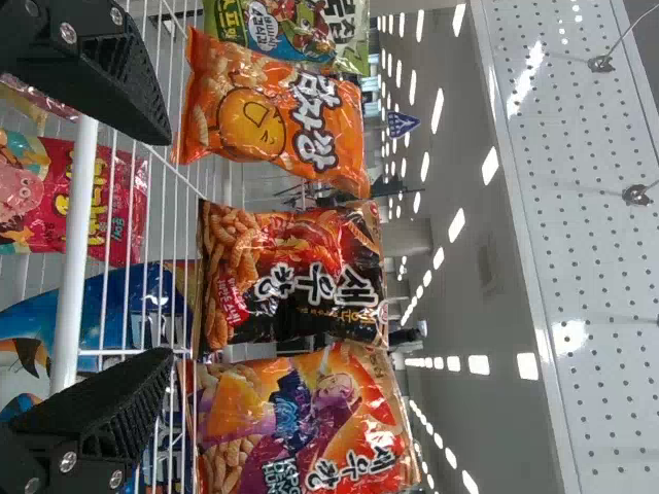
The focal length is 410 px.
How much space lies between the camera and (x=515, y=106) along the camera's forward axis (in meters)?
0.500

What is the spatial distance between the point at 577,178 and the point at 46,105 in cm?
62.1

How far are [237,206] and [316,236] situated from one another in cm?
14.2

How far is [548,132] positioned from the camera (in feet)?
1.601

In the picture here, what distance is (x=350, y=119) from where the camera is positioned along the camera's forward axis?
1.614ft

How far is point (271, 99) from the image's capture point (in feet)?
1.428

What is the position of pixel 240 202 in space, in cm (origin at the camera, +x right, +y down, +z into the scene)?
(-11.8, -5.4, 51.2)

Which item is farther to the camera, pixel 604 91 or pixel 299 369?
pixel 604 91

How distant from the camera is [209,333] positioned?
1.224 ft

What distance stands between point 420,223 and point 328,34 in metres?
6.061

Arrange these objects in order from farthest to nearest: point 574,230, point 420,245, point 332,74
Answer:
1. point 420,245
2. point 332,74
3. point 574,230

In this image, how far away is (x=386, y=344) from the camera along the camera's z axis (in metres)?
0.425

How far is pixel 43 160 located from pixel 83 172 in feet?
0.964

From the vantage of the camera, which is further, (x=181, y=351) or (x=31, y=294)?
(x=31, y=294)

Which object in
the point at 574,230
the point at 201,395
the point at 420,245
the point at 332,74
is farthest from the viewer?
the point at 420,245

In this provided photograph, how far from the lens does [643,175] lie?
465 millimetres

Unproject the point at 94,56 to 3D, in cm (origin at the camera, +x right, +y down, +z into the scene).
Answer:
(-6.3, -5.0, 10.6)

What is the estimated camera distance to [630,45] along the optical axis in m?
0.502

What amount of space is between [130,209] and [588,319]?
543mm

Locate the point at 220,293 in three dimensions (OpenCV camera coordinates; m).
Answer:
(-0.106, 0.046, 0.379)

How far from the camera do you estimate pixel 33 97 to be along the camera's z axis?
1.473 ft

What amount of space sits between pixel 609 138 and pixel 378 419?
42.0cm

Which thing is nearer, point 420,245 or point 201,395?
point 201,395
